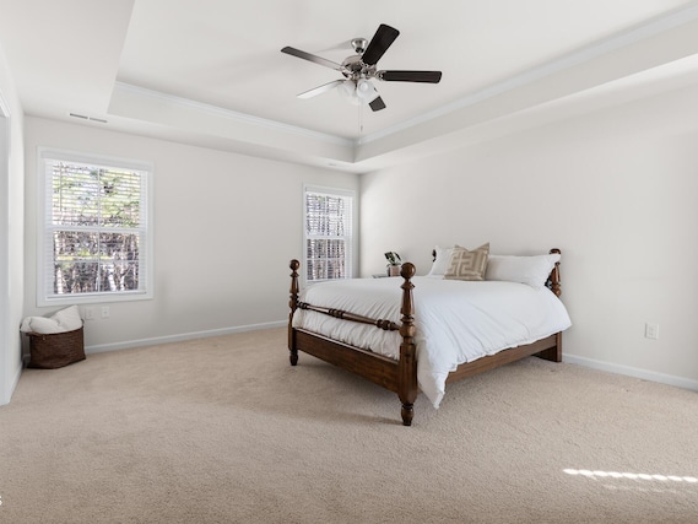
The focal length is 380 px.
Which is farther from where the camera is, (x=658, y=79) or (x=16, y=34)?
(x=658, y=79)

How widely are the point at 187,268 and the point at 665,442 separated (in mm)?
4469

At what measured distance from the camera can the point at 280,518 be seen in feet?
4.90

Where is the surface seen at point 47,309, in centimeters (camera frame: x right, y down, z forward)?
(-291, 46, 370)

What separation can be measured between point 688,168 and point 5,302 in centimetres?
509

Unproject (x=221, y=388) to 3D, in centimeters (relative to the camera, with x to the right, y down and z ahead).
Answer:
(-97, 97, 291)

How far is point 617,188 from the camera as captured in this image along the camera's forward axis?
326cm

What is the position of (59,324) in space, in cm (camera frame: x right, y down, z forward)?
(-264, 57, 350)

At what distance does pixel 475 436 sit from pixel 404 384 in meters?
0.48

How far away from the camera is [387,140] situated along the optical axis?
4782 millimetres

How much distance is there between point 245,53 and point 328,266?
3381 millimetres

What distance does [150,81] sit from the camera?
11.3 feet

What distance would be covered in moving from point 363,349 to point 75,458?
66.6 inches

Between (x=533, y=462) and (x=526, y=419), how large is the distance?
531 millimetres

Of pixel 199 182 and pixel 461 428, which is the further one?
pixel 199 182

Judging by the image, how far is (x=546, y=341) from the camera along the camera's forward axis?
3.44 meters

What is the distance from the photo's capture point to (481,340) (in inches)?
102

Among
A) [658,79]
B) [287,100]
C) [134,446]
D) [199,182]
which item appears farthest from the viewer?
[199,182]

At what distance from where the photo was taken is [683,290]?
9.59 ft

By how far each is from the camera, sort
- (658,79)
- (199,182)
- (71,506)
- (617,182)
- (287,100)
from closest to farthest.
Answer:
1. (71,506)
2. (658,79)
3. (617,182)
4. (287,100)
5. (199,182)

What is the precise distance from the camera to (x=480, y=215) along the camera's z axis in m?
4.38

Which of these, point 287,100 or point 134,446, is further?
point 287,100

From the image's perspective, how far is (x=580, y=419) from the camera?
2.37m
